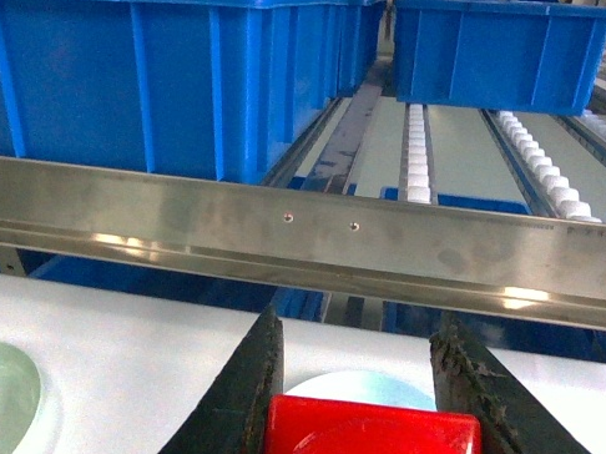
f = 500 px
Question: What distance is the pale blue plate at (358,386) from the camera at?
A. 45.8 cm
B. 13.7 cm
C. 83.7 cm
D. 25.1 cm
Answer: A

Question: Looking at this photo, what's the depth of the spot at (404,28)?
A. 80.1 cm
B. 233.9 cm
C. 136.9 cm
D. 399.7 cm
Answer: A

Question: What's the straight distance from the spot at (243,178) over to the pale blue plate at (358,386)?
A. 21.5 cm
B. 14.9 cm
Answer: A

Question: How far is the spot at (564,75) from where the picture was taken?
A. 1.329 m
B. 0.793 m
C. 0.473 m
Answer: B

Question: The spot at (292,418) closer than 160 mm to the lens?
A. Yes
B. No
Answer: A

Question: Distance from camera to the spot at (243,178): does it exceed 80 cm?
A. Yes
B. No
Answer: B

